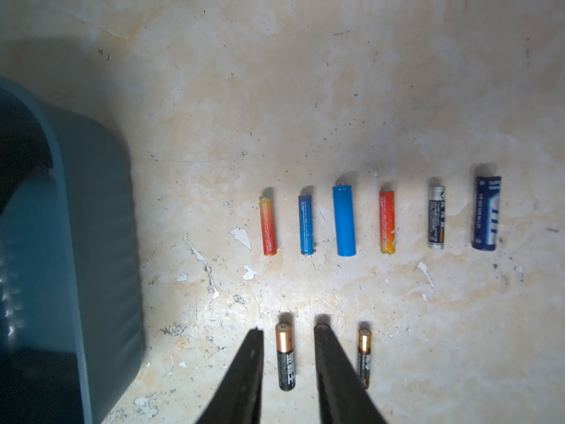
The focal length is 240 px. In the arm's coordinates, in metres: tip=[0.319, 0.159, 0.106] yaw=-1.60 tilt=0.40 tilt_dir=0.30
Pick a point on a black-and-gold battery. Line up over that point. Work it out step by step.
Black-and-gold battery: at (285, 330)
Spot straight below the gripper: (296, 265)
Error right in the picture ~ -0.008 m
Error up in the picture ~ -0.046 m
Picture right, in the arm's axes = (cos(yaw), sin(yaw)) = (cos(-1.60), sin(-1.60)) = (-0.029, -1.000)
Picture up, in the arm's axes = (-sin(yaw), cos(yaw)) = (1.000, -0.029)
Move = error right * picture right + error up * picture up = -0.008 * (-0.029, -1.000) + (-0.046) * (1.000, -0.029) = (-0.046, 0.009) m
Target = tip + move = (0.319, 0.159) + (-0.046, 0.009) = (0.273, 0.168) m
Distance to move = sqrt((-0.046)**2 + 0.009**2) = 0.047 m
Lined up before moving (within 0.02 m)? 0.047 >= 0.02, so no
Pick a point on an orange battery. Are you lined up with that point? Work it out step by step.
Orange battery: at (266, 202)
Spot straight below the gripper: (296, 265)
Error right in the picture ~ -0.022 m
Error up in the picture ~ 0.047 m
Picture right, in the arm's axes = (cos(yaw), sin(yaw)) = (cos(-1.60), sin(-1.60)) = (-0.029, -1.000)
Picture up, in the arm's axes = (-sin(yaw), cos(yaw)) = (1.000, -0.029)
Move = error right * picture right + error up * picture up = -0.022 * (-0.029, -1.000) + 0.047 * (1.000, -0.029) = (0.048, 0.021) m
Target = tip + move = (0.319, 0.159) + (0.048, 0.021) = (0.367, 0.180) m
Distance to move = sqrt(0.048**2 + 0.021**2) = 0.052 m
Lined up (within 0.02 m)? 0.052 >= 0.02, so no
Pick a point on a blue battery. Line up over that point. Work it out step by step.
Blue battery: at (487, 184)
Spot straight below the gripper: (296, 265)
Error right in the picture ~ 0.127 m
Error up in the picture ~ 0.061 m
Picture right, in the arm's axes = (cos(yaw), sin(yaw)) = (cos(-1.60), sin(-1.60)) = (-0.029, -1.000)
Picture up, in the arm's axes = (-sin(yaw), cos(yaw)) = (1.000, -0.029)
Move = error right * picture right + error up * picture up = 0.127 * (-0.029, -1.000) + 0.061 * (1.000, -0.029) = (0.057, -0.129) m
Target = tip + move = (0.319, 0.159) + (0.057, -0.129) = (0.376, 0.030) m
Distance to move = sqrt(0.057**2 + (-0.129)**2) = 0.141 m
Lined up before moving (within 0.02 m)? 0.141 >= 0.02, so no
